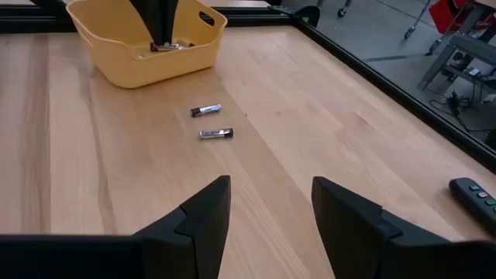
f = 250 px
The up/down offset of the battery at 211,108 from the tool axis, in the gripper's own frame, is 2.4 centimeters down.
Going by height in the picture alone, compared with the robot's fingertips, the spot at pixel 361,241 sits lower.
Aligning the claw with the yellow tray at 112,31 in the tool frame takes 22.8 centimeters to the left and 8.1 centimeters up.
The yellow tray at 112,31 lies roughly 41.1 centimeters from the fingertips.
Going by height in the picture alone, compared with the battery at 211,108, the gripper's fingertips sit lower.
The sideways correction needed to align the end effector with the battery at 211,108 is 6.4 centimeters to the left.
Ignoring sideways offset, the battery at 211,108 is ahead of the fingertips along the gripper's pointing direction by 24.3 centimeters.
